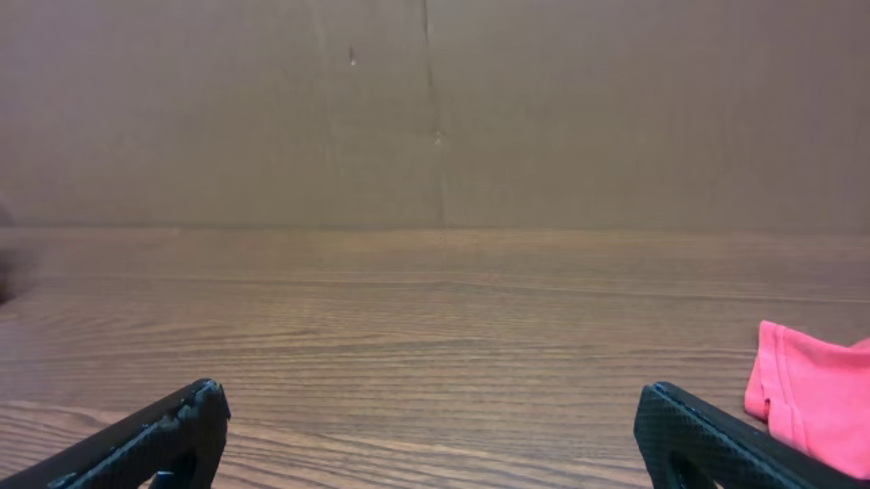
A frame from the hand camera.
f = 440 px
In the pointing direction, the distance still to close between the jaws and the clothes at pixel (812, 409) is 15.6 cm.
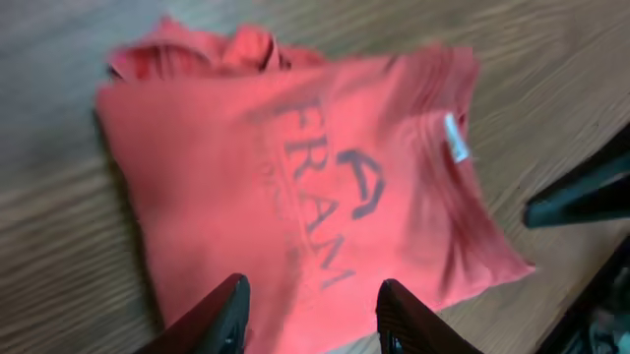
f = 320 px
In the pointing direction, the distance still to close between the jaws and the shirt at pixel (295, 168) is 9.1 cm.
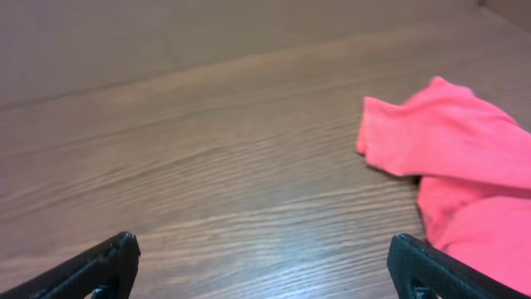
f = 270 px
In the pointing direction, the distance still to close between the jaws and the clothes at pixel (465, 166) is 18.3 cm.
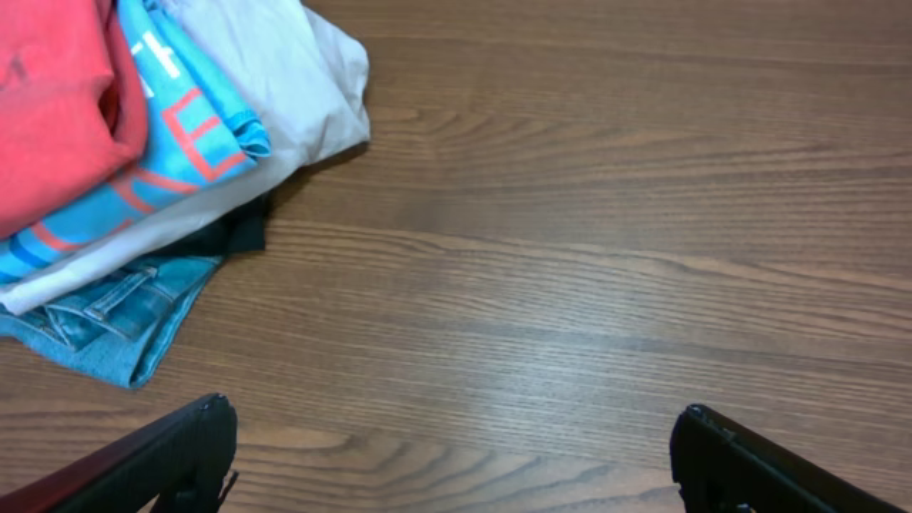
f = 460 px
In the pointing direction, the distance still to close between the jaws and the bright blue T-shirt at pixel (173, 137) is 21.5 cm.
